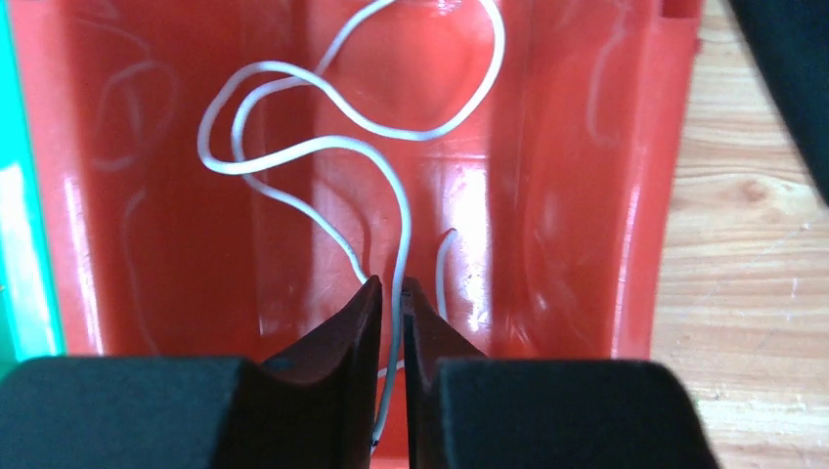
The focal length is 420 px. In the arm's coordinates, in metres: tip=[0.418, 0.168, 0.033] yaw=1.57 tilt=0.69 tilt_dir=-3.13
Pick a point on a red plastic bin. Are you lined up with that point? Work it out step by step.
Red plastic bin: pixel (199, 273)
Going straight down, the gripper lands at: (395, 280)
Offset right in the image: about -0.053 m
Offset up in the image: about 0.014 m
Image right, in the arm's axes = (cos(yaw), sin(yaw)) = (cos(1.57), sin(1.57)) = (0.001, 1.000)
Image up, in the arm's axes = (-sin(yaw), cos(yaw)) = (-1.000, 0.001)
Move = offset right * image right + offset up * image up = -0.053 * (0.001, 1.000) + 0.014 * (-1.000, 0.001) = (-0.014, -0.053) m
Target = tip + move = (0.418, 0.168) + (-0.014, -0.053) = (0.404, 0.115) m
Length of the move = sqrt((-0.014)^2 + (-0.053)^2) = 0.055 m
Lined up (within 0.02 m)? 0.055 >= 0.02, so no
